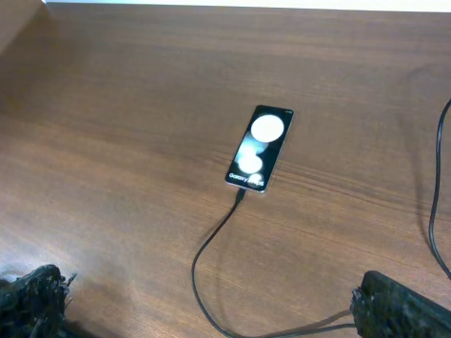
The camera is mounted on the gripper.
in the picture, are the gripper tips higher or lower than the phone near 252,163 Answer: lower
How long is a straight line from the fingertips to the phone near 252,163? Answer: approximately 432 mm
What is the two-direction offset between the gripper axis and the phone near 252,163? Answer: right: 63 mm, then down: 133 mm
